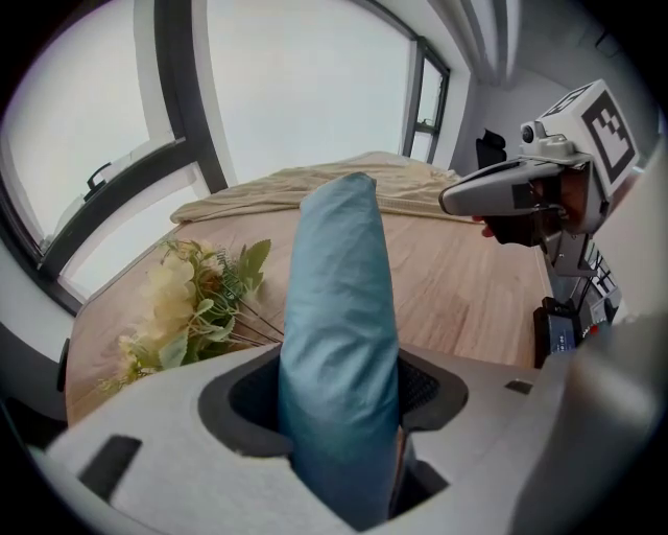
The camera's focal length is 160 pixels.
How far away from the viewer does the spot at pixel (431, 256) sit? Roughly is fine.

~21 cm.

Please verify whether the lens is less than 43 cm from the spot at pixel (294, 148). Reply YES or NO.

NO.

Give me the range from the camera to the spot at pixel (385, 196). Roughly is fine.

~30 cm.

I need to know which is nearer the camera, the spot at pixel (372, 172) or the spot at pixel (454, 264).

The spot at pixel (454, 264).

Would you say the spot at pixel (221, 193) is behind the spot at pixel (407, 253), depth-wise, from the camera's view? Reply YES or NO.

YES.

